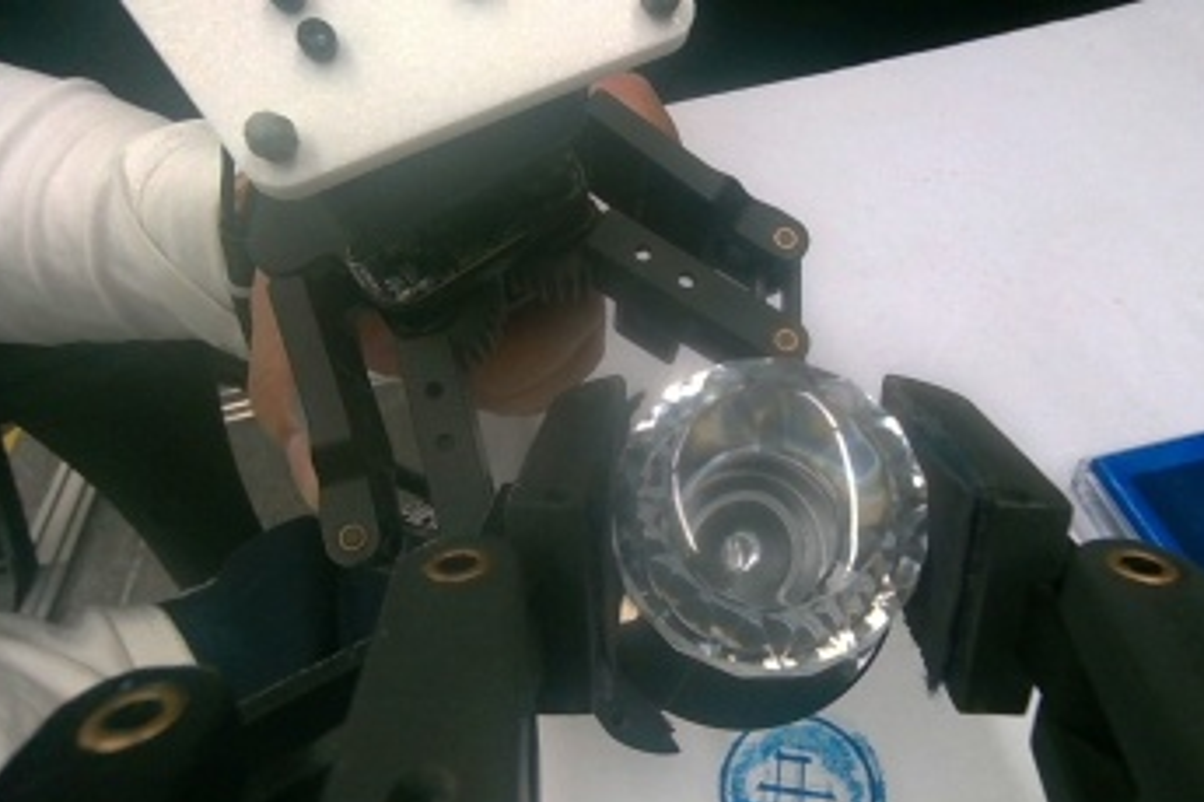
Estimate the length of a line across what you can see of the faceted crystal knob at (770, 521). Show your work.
Real size ~ 3.6 cm
Opposite edges: (770, 362), (770, 674)
Size in the image = 674 - 362 = 312 px
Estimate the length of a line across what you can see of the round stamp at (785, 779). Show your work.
Real size ~ 4.1 cm
Opposite edges: (722, 779), (880, 779)
Size in the image = 880 - 722 = 158 px
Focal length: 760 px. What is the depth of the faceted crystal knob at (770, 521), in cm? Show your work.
Depth = focal length * real size / size in the image = 760 * 3.6 / 312 = 8.8 cm
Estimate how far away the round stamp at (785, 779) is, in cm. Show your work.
Depth = focal length * real size / size in the image = 760 * 4.1 / 158 = 19.7 cm
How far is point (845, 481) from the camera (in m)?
0.087
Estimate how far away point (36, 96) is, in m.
0.242
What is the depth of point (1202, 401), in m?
0.265
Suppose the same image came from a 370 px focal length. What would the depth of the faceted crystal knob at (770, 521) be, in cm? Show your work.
Depth = focal length * real size / size in the image = 370 * 3.6 / 312 = 4.3 cm
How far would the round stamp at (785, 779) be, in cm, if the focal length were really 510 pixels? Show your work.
Depth = focal length * real size / size in the image = 510 * 4.1 / 158 = 13.2 cm
